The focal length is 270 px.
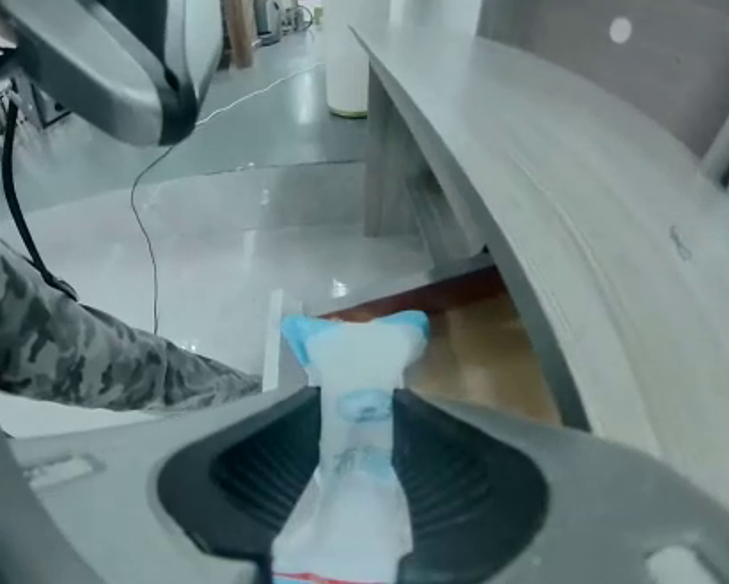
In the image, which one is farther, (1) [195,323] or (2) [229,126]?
(2) [229,126]

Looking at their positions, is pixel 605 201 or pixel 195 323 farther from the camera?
pixel 195 323

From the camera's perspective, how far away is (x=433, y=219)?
0.726 meters

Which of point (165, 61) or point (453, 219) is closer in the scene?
point (165, 61)

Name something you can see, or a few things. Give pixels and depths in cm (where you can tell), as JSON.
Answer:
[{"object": "white bin", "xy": [360, 13], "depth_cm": 71.6}, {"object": "packet", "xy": [355, 510]}, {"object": "camouflage trouser leg", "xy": [55, 339]}, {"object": "open drawer", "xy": [472, 332], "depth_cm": 21.0}]

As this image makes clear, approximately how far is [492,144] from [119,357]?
16.41 inches

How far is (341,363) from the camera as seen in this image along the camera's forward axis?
117 mm

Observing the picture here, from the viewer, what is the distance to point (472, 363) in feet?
0.655

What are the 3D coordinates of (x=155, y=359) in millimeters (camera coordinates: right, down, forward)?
(-283, 99, 308)

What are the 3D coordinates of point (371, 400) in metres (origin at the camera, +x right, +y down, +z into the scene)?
(0.003, 0.047, 0.113)

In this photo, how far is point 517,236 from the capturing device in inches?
3.39

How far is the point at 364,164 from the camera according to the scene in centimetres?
87.9

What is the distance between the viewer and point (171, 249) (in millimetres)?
998

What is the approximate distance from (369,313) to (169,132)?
18.1cm

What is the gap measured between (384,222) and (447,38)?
67.5cm

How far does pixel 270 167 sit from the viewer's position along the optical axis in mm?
847

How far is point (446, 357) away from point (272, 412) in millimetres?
154

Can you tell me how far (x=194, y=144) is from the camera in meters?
0.951
